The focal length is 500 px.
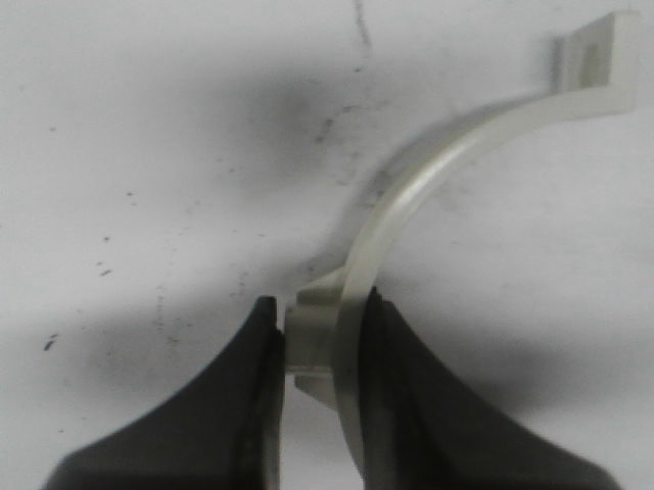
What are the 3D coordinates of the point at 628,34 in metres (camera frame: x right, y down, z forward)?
(0.070, -0.044, 0.117)

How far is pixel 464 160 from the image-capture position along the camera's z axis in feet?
0.389

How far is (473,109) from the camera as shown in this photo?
0.134 meters

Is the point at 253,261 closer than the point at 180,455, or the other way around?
the point at 180,455

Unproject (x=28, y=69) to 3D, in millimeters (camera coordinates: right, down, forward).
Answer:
(-75, -38, 127)

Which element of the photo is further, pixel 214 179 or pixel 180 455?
pixel 214 179

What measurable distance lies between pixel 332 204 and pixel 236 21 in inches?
2.07

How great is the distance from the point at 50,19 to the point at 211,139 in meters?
0.048

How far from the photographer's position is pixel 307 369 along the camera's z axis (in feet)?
0.403

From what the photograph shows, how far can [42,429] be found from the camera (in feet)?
0.458

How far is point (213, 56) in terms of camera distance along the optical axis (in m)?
0.129

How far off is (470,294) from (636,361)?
53 millimetres

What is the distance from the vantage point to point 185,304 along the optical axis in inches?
5.39

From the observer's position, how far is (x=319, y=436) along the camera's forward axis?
0.473 feet

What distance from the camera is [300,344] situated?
0.400 feet

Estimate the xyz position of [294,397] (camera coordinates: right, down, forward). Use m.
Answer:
(-0.009, 0.050, 0.142)

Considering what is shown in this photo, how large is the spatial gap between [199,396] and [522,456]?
0.047 metres

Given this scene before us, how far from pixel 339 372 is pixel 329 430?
0.031 metres

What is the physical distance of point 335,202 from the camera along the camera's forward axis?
5.33 inches

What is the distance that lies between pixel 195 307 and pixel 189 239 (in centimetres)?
1.9
